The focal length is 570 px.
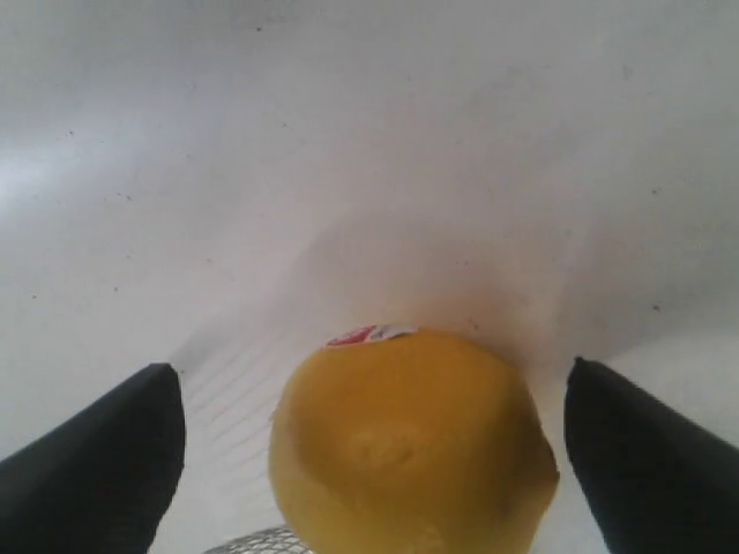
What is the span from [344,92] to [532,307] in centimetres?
7.2

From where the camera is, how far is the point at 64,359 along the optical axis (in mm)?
260

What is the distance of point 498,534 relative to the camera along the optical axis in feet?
0.353

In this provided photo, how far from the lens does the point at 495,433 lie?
11.0 cm

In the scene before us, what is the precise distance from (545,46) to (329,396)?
3.33 inches

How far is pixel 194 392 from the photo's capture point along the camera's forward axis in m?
0.223

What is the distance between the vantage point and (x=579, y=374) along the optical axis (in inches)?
4.43

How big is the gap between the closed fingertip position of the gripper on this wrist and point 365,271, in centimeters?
5.0

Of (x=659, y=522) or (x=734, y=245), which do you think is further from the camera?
(x=734, y=245)

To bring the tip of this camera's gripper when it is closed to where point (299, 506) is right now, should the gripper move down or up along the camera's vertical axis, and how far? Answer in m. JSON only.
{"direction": "down", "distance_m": 0.020}

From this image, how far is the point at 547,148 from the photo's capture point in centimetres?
12.5

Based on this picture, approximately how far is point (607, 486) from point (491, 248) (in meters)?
0.060

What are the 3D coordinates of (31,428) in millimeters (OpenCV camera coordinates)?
(-180, 95, 308)

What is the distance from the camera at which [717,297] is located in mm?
123

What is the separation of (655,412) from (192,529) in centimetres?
24.0

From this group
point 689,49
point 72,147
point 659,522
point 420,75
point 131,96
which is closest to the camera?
point 659,522

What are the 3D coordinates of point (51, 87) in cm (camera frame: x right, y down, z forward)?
(-10.4, -5.4, 18.9)

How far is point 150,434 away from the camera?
10.3 cm

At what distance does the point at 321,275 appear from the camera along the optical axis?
0.170 metres

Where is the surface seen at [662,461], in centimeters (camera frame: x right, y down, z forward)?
(4.4, 3.1, 8.5)

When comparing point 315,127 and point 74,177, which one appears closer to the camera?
point 315,127

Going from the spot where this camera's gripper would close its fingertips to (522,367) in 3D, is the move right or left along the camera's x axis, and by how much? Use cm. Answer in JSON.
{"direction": "right", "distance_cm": 4.0}

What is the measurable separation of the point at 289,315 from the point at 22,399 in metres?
0.203

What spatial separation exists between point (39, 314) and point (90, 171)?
0.093 m

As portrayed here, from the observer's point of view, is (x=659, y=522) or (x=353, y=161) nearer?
(x=659, y=522)

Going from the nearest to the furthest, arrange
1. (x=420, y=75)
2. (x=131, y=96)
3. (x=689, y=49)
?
(x=689, y=49), (x=420, y=75), (x=131, y=96)

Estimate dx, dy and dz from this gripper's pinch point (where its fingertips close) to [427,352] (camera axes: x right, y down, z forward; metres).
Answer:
(0.011, -0.010, 0.002)
